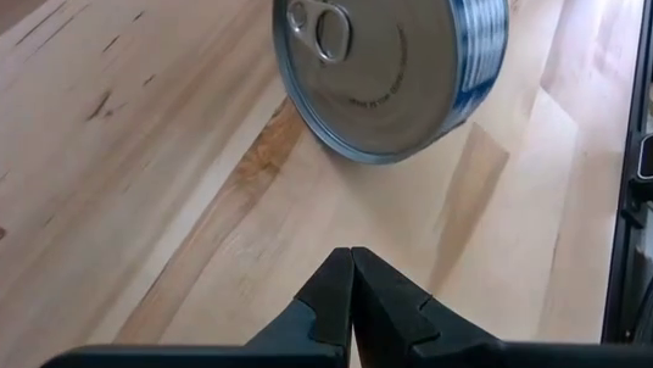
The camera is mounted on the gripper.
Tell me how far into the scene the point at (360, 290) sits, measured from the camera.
~3.3 in
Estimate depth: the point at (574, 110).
~11.2 in
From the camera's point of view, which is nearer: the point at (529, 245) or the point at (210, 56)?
the point at (210, 56)
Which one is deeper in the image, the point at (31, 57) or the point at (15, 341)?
the point at (31, 57)
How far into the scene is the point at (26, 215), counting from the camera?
~4.7 in
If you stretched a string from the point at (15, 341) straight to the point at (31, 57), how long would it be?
~3.6 in
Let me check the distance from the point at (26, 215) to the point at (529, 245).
~9.2 in
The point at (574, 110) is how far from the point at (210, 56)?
~10.0 in
